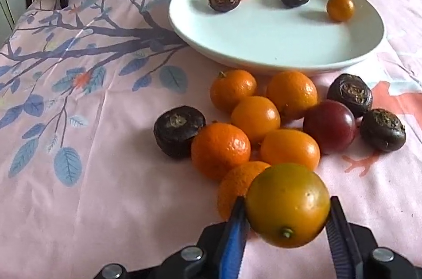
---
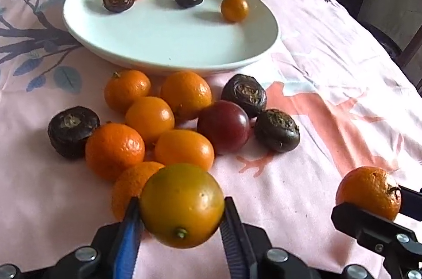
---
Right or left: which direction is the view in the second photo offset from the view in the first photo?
right
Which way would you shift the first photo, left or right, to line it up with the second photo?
left
